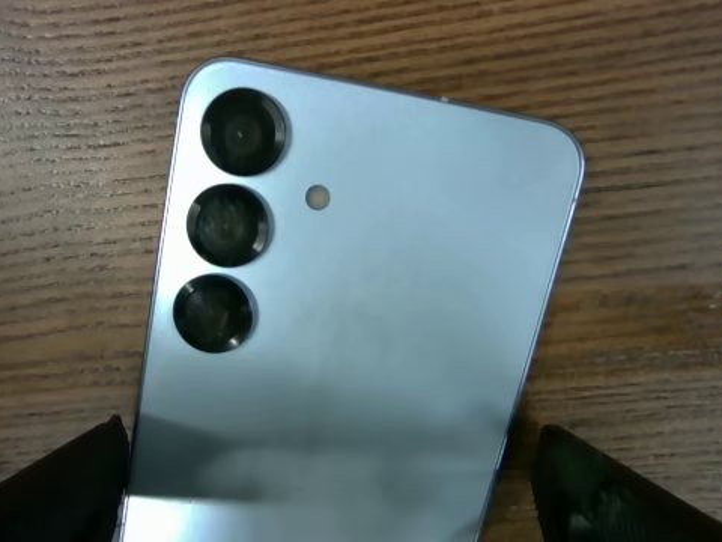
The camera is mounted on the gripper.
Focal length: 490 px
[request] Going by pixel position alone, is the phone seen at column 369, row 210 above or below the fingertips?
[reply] above
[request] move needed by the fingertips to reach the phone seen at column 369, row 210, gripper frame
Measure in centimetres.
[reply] right: 0.7 cm / up: 4.5 cm / forward: 1.2 cm
